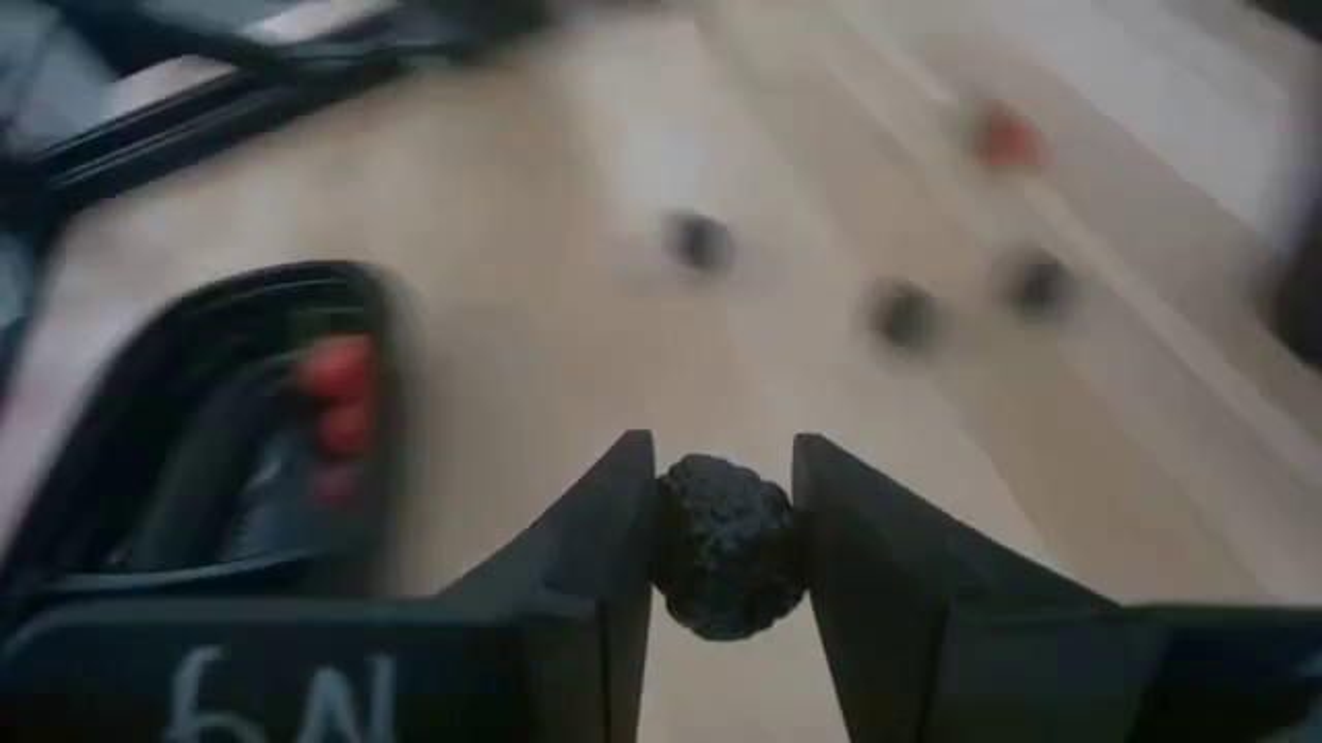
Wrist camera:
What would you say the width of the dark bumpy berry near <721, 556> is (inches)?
0.8
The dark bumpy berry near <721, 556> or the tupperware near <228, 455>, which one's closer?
dark bumpy berry
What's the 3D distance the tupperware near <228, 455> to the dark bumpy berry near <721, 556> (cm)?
32.0
